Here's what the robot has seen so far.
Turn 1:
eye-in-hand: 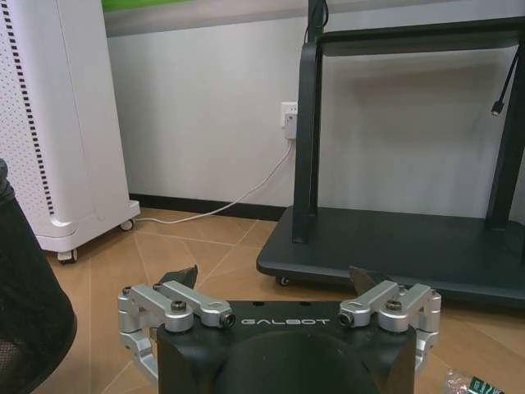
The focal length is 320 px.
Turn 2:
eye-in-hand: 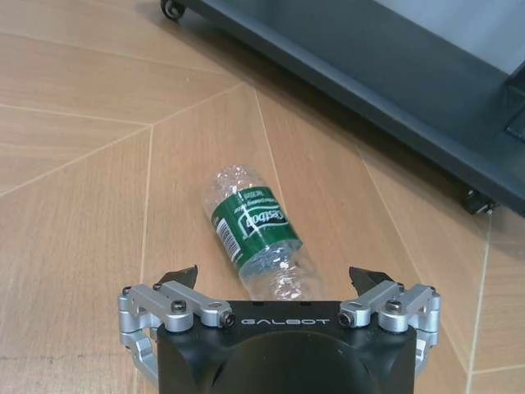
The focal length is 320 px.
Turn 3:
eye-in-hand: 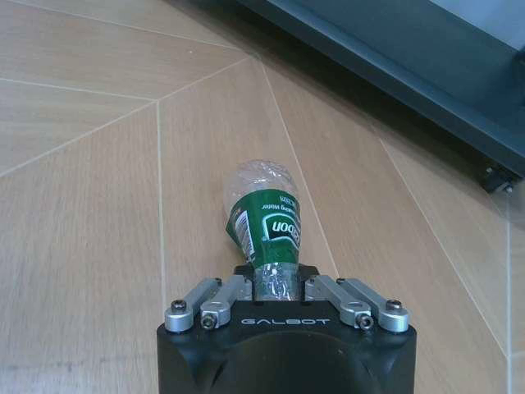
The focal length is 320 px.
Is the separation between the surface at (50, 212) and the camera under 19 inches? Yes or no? Yes.
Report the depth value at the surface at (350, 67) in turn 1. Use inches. Roughly 39.0 inches from the viewpoint.
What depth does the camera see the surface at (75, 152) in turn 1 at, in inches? Somewhere near 34.6 inches.
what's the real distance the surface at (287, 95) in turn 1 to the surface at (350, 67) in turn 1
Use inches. approx 8.4 inches
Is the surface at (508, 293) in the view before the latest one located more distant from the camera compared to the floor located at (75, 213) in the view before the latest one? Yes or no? Yes.
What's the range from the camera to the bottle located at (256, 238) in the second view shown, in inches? The camera is 9.8 inches from the bottle located at (256, 238) in the second view shown.
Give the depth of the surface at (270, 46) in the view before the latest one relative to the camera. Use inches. Somewhere near 16.3 inches.
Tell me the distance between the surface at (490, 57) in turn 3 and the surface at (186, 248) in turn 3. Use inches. About 22.2 inches apart.
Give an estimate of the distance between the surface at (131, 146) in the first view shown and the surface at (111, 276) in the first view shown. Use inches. Looks like 25.7 inches.
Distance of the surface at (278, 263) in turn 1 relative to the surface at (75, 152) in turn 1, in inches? I get 24.7 inches.
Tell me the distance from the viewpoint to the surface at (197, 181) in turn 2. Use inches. Somewhere near 12.9 inches.
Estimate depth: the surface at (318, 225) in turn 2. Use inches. Depth: 13.5 inches.
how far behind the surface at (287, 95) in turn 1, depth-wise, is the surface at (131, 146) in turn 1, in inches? 10.4 inches more distance.
